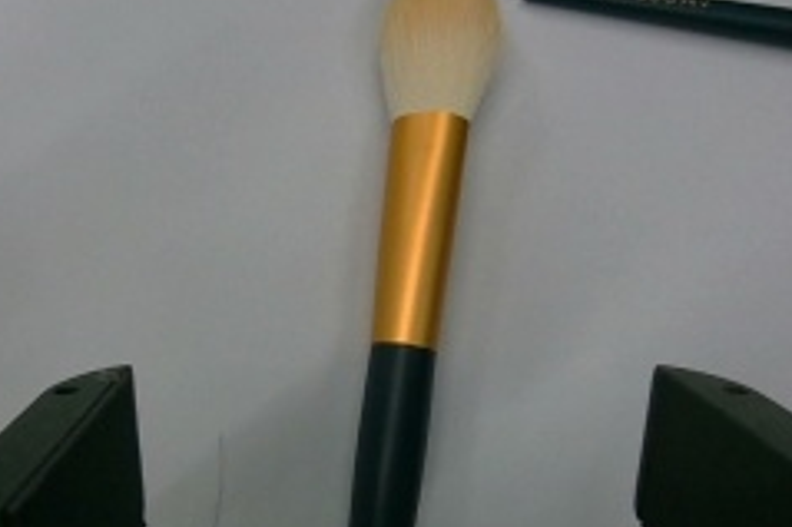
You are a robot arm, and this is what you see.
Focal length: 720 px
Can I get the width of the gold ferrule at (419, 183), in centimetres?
1.4 cm

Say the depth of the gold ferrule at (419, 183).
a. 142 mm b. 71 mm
a

